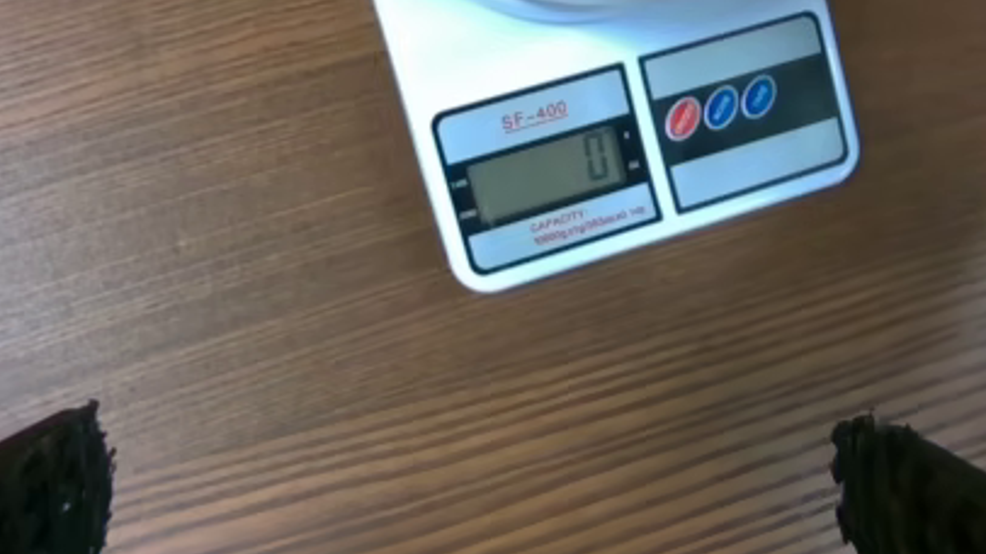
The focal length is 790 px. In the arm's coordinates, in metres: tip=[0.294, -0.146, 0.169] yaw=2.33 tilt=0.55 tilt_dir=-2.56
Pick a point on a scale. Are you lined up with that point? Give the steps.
Scale: at (632, 125)
Where the gripper would land: (433, 320)
Offset right in the picture ≈ 0.065 m
Offset up in the picture ≈ 0.067 m
Picture right, in the arm's axes = (cos(yaw), sin(yaw)) = (cos(2.33), sin(2.33)) = (-0.688, 0.725)
Picture up, in the arm's axes = (-sin(yaw), cos(yaw)) = (-0.725, -0.688)
Move = offset right * picture right + offset up * picture up = 0.065 * (-0.688, 0.725) + 0.067 * (-0.725, -0.688) = (-0.093, 0.001) m
New position = tip + move = (0.294, -0.146) + (-0.093, 0.001) = (0.201, -0.145) m
Length of the move = sqrt((-0.093)^2 + 0.001^2) = 0.093 m
Lined up (within 0.02 m)? 0.093 >= 0.02, so no
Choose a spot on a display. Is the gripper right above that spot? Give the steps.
Display: at (552, 173)
Where the gripper would land: (433, 320)
Offset right in the picture ≈ 0.038 m
Offset up in the picture ≈ 0.050 m
Picture right, in the arm's axes = (cos(yaw), sin(yaw)) = (cos(2.33), sin(2.33)) = (-0.688, 0.725)
Picture up, in the arm's axes = (-sin(yaw), cos(yaw)) = (-0.725, -0.688)
Move = offset right * picture right + offset up * picture up = 0.038 * (-0.688, 0.725) + 0.050 * (-0.725, -0.688) = (-0.062, -0.007) m
New position = tip + move = (0.294, -0.146) + (-0.062, -0.007) = (0.232, -0.153) m
Length of the move = sqrt((-0.062)^2 + (-0.007)^2) = 0.062 m
Lined up (within 0.02 m)? 0.062 >= 0.02, so no
